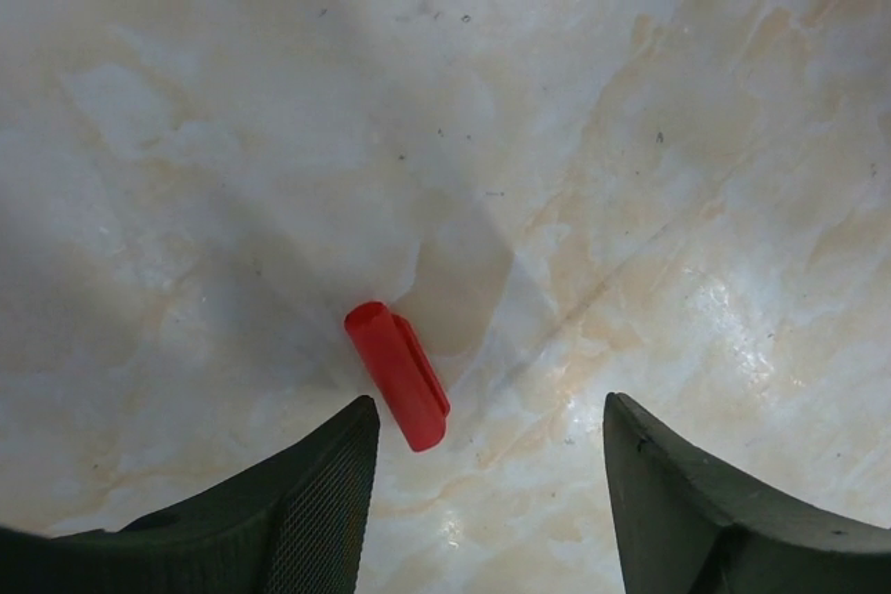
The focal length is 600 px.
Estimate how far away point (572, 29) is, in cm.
13.2
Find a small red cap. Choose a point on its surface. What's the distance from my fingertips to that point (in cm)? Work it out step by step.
Where the fingertips would meet: at (492, 410), depth: about 14.9 cm
Small red cap: at (381, 332), depth: about 14.3 cm
Ahead = object depth - fingertip depth = 14.3 - 14.9 = -0.6 cm
Right of the fingertips: about -2.6 cm
Down from the fingertips: about -1.9 cm
Straight-line distance = sqrt(ahead^2 + right^2 + down^2) = sqrt((-0.6)^2 + (-2.6)^2 + (-1.9)^2) = 3.3 cm
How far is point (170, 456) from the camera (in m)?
0.148
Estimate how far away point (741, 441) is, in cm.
21.6
